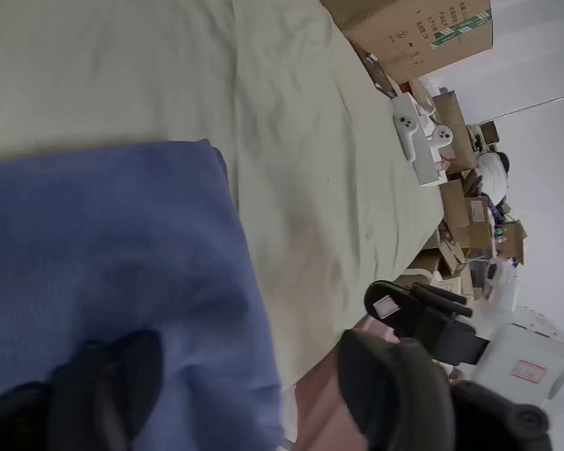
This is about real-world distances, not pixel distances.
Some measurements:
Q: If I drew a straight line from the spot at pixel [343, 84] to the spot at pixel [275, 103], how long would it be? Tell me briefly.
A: Around 228 mm, point to point.
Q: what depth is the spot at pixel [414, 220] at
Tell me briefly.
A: Close to 518 mm.
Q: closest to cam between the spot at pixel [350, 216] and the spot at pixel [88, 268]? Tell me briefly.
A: The spot at pixel [88, 268] is nearer the lens.
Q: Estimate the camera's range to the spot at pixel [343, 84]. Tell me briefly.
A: Somewhere near 390 mm.
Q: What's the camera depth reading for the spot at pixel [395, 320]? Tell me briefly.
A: Roughly 204 mm.
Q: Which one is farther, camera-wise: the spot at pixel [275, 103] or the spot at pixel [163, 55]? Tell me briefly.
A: The spot at pixel [275, 103] is further.
